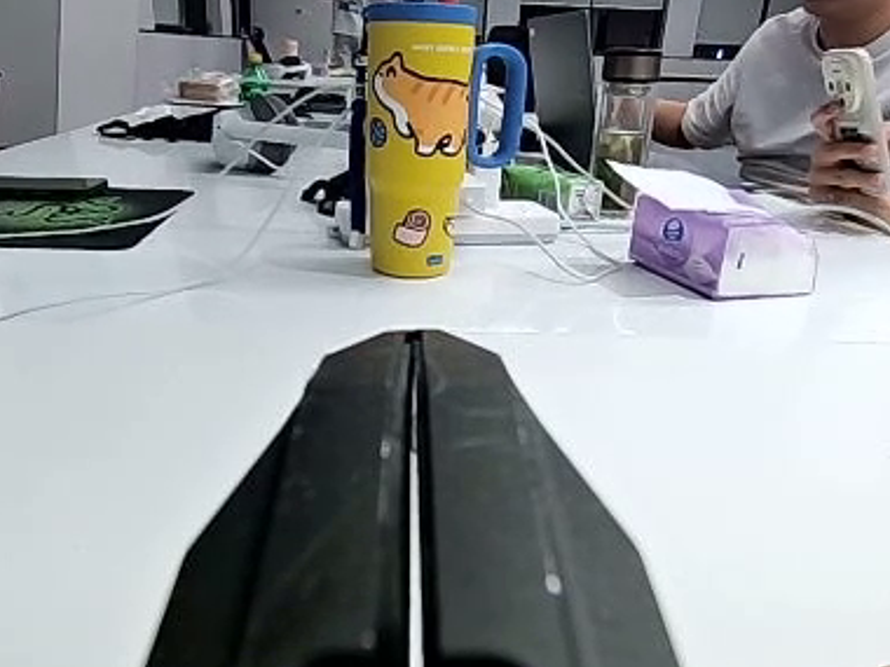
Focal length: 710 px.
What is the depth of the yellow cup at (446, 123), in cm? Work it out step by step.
Physical size ≈ 19.9 cm
Edge pixels: (446, 5), (446, 270)
Size in pixels = 270 - 5 = 265 px
Depth = focal length * physical size / size in pixels = 710 * 19.9 / 265 = 53.3 cm
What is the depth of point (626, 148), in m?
0.81
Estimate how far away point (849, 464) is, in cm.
31.8
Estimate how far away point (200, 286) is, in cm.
52.2
